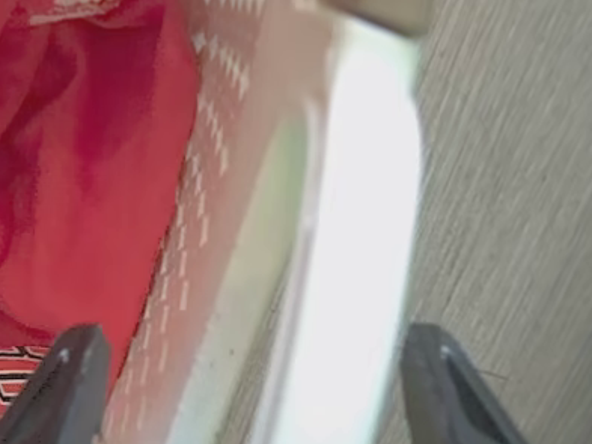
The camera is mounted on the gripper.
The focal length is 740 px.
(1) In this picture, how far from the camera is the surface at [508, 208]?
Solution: 0.236 metres
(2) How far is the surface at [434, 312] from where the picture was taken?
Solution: 0.244 metres
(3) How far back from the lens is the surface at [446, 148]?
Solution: 0.229 metres
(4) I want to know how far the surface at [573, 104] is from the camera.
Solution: 0.227 metres
